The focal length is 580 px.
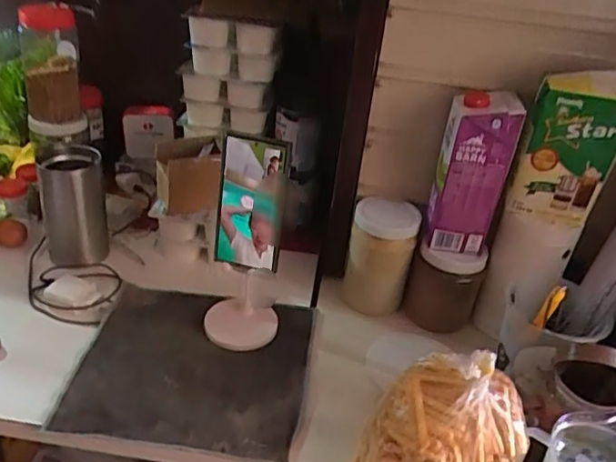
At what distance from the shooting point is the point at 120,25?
3.248 ft

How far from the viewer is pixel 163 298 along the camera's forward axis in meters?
0.790

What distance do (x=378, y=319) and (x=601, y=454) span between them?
34.1 cm

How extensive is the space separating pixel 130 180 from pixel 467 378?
706 mm

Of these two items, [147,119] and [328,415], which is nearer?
[328,415]

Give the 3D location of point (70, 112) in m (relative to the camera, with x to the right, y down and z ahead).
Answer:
(-0.378, -0.189, 0.923)

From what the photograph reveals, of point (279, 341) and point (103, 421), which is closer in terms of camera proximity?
point (103, 421)

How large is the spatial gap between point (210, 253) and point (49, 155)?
263 millimetres

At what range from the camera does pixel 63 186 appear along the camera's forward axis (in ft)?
2.566

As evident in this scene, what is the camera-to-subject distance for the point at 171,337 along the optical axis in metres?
0.744

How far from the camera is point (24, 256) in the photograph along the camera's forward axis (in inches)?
35.07

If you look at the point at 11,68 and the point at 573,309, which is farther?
the point at 11,68

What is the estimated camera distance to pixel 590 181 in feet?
2.227

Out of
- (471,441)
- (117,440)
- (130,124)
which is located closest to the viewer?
(471,441)

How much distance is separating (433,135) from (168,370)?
505 mm

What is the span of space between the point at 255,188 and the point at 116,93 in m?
0.518

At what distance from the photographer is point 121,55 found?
1015 millimetres

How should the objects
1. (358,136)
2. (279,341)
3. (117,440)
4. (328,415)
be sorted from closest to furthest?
1. (117,440)
2. (328,415)
3. (279,341)
4. (358,136)

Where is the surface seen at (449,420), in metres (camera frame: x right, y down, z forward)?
(0.123, 0.165, 0.505)

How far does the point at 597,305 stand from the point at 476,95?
0.281 meters

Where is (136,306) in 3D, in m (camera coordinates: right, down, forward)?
(-0.230, 0.101, 0.775)

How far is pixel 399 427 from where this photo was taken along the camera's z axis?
530 millimetres

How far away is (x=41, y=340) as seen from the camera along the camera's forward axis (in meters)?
0.721
